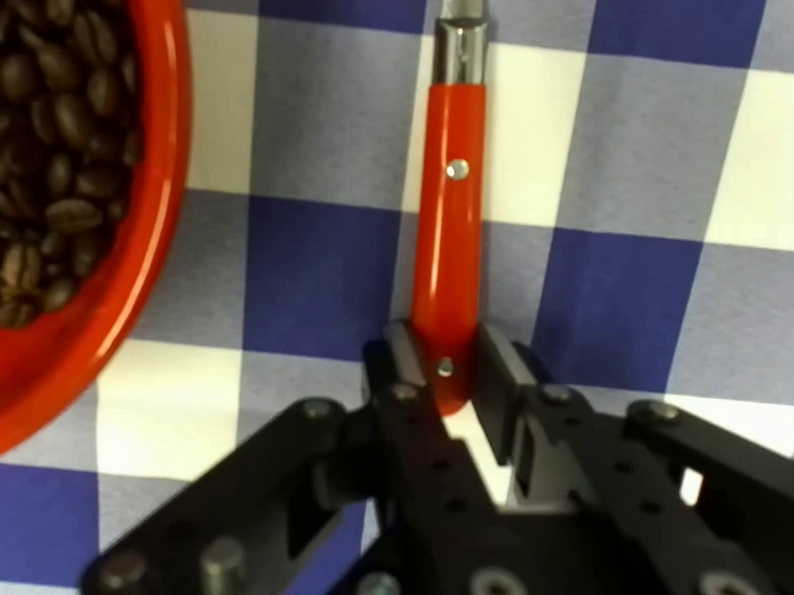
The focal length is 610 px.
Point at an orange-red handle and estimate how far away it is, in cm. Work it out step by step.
Pixel: (453, 230)
Opposite edges: (417, 246), (480, 251)
Apparent size = sqrt((480 - 417)^2 + (251 - 246)^2) = 63 px
Actual size: about 1.6 cm
Distance from the camera = focal length * actual size / apparent size = 610 * 1.6 / 63 = 15.5 cm
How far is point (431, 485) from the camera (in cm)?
9.4
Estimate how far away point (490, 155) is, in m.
0.16
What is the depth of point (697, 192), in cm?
15.7
